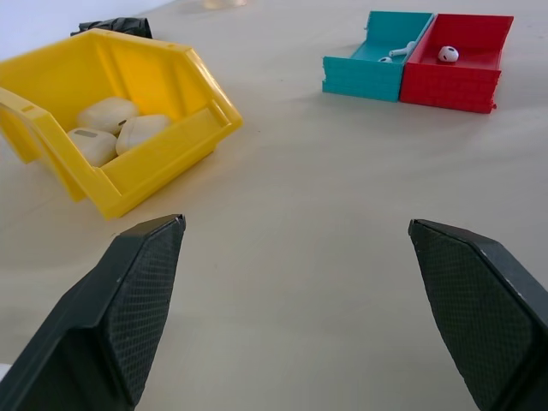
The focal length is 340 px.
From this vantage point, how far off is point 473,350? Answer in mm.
69 mm
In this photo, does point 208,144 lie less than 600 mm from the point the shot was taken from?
yes
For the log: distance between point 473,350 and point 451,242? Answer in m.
0.023 m
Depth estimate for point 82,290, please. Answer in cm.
6.2 cm
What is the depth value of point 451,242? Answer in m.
0.078 m
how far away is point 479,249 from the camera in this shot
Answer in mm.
72 mm
